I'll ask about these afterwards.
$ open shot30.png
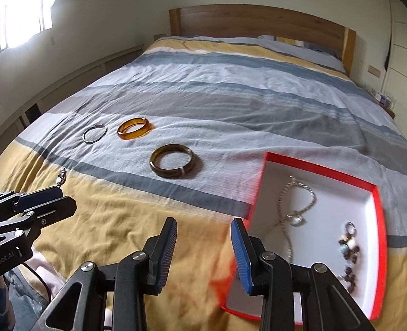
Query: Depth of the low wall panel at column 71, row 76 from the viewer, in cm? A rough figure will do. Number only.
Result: 106
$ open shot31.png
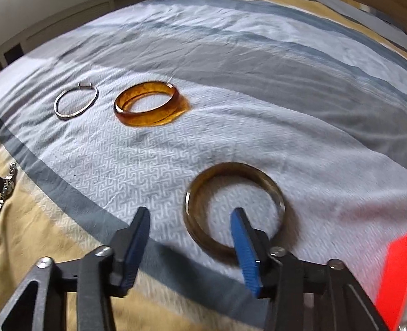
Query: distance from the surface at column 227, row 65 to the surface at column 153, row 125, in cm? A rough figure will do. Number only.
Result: 15
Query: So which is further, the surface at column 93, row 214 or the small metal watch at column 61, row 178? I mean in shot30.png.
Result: small metal watch at column 61, row 178
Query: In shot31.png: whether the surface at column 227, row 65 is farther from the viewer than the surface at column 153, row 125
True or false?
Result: True
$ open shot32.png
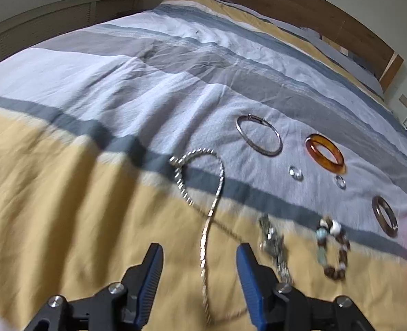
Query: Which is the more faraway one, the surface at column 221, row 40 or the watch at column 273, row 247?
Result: surface at column 221, row 40
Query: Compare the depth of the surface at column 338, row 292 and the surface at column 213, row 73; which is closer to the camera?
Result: surface at column 338, row 292
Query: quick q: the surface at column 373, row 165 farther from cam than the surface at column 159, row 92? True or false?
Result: True
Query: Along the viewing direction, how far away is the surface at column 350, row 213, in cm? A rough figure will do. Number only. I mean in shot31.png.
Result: 14
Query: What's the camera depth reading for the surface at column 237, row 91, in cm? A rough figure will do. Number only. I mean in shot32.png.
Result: 33
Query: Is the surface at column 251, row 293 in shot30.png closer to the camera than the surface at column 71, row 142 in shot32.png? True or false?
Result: True
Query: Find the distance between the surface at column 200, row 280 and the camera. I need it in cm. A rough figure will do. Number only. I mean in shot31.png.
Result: 11
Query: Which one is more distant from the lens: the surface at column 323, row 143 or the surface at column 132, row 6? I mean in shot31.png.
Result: surface at column 132, row 6
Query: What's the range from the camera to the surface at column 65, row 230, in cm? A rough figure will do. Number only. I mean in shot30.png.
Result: 19
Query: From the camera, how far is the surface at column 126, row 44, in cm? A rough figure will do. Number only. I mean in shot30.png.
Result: 150
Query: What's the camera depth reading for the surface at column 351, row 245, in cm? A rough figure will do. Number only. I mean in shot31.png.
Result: 12
